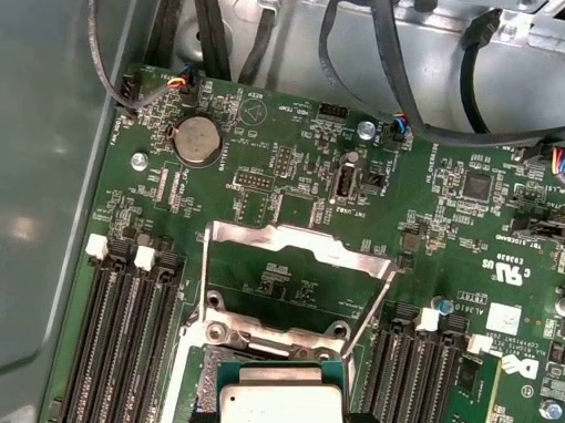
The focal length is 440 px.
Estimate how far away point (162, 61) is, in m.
0.215
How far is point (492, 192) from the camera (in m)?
0.188
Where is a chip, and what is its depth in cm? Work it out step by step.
Location: (478, 183)
Opposite edges: (474, 200), (479, 174)
Size in the image = sqrt((479 - 474)^2 + (200 - 174)^2) = 26 px
True size: about 1.2 cm
Depth = focal length * true size / size in the image = 440 * 1.2 / 26 = 20.3 cm
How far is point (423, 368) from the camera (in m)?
0.180
